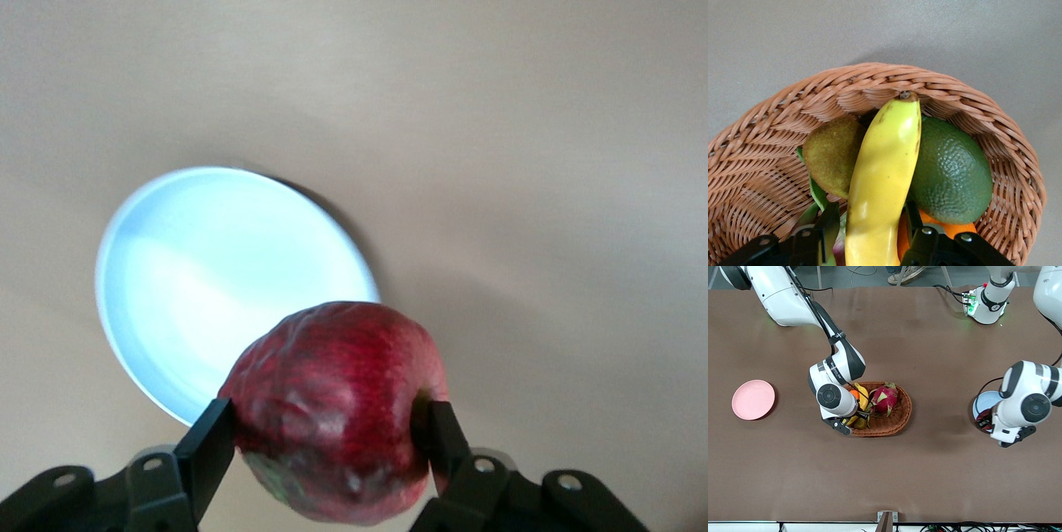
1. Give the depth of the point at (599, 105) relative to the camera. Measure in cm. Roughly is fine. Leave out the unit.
23
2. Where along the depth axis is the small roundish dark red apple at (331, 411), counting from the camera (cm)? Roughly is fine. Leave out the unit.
13
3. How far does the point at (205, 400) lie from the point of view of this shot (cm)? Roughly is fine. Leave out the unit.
32
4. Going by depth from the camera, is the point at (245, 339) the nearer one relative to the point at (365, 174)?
Nope.
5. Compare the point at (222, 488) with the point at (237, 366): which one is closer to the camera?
point at (237, 366)
